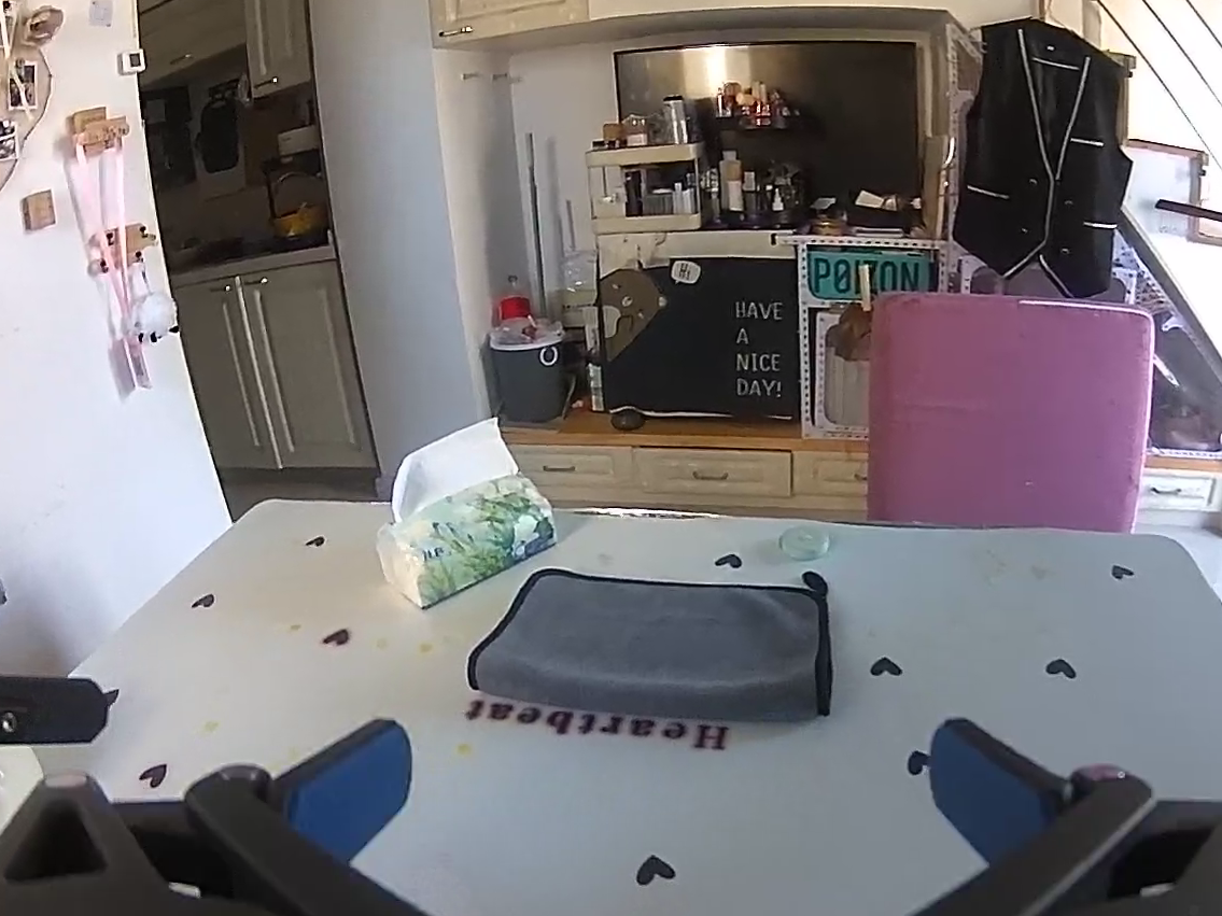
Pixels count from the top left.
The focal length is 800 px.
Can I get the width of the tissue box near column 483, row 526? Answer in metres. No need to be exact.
0.09 meters
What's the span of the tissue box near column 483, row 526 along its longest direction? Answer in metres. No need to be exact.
0.19 meters
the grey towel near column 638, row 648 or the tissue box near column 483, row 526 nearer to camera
the grey towel
